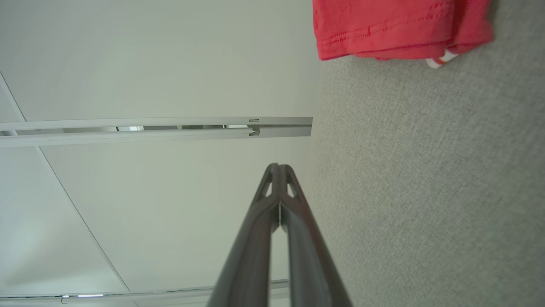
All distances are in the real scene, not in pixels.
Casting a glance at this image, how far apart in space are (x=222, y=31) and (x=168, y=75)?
0.582 ft

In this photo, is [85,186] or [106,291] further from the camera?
[106,291]

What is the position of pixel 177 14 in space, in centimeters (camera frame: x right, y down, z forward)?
(-21.7, -32.1, 47.7)

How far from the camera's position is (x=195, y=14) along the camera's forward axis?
48.1cm

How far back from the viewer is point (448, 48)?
11.0 cm

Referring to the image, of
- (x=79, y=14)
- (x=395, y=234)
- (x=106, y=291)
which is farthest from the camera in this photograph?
(x=106, y=291)

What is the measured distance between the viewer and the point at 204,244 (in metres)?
0.796

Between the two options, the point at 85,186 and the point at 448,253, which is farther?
the point at 85,186

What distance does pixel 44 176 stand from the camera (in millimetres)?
627

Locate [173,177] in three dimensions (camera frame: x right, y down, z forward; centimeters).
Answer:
(-30.5, 7.7, 65.3)

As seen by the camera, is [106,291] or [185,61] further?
[106,291]

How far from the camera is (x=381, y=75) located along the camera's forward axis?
0.192m

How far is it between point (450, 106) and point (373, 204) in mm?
115

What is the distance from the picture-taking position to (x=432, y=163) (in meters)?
0.141

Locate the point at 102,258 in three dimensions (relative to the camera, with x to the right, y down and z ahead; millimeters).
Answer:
(-669, 418, 805)

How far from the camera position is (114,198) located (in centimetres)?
67.4

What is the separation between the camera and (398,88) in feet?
0.562

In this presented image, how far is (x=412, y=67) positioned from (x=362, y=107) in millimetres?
72

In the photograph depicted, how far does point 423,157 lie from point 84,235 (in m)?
1.031

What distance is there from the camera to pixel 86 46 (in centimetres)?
48.3

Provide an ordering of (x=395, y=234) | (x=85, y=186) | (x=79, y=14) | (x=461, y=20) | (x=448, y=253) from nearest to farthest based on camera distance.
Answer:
(x=461, y=20)
(x=448, y=253)
(x=395, y=234)
(x=79, y=14)
(x=85, y=186)

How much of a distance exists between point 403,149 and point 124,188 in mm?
763

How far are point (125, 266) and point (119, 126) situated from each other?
619mm
